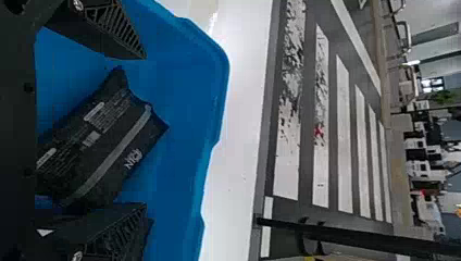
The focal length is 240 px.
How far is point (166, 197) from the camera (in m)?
0.262
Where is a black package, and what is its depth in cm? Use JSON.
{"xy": [106, 144], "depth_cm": 22.3}
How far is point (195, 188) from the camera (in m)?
0.248
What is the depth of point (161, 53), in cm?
29.4
